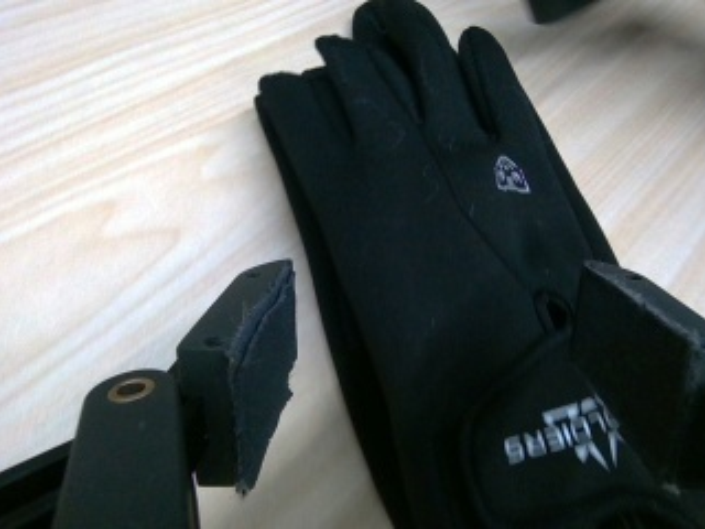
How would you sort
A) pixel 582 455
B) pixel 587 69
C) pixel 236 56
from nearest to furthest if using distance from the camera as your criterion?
pixel 582 455
pixel 236 56
pixel 587 69

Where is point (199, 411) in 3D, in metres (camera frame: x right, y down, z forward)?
(-0.021, 0.021, 0.069)

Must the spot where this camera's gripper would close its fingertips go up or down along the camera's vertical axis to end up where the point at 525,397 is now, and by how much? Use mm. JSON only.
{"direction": "down", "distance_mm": 23}

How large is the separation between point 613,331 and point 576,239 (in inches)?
3.16

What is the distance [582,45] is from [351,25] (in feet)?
0.40

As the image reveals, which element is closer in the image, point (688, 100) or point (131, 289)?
point (131, 289)

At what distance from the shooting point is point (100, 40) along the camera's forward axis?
0.19 meters

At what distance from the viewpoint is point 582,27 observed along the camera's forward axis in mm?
243

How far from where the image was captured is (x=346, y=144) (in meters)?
0.17

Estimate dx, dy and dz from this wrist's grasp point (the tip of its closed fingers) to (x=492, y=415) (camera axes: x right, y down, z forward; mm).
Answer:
(12, 27, -6)

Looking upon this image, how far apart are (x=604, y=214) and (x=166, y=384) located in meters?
0.18

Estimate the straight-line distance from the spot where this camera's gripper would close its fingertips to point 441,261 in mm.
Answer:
22

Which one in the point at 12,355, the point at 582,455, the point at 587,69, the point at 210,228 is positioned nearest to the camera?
the point at 582,455

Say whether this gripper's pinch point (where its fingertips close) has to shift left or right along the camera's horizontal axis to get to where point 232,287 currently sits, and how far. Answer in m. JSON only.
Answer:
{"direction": "left", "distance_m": 0.041}

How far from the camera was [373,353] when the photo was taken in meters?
0.14

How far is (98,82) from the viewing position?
18.4 cm

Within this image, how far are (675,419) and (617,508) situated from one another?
0.108 feet

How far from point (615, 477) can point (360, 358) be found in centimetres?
7.4

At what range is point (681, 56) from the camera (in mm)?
246

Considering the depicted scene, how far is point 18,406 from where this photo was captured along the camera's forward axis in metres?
0.13

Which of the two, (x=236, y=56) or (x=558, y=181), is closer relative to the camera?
(x=558, y=181)

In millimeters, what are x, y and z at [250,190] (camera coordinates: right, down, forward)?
(-35, -26, 171)

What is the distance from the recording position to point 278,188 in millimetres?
173

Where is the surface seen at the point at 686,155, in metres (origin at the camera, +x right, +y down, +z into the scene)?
(0.156, -0.051, 0.210)

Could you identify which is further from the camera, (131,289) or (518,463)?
(131,289)

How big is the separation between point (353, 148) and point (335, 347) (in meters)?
0.07

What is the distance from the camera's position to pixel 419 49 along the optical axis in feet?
0.60
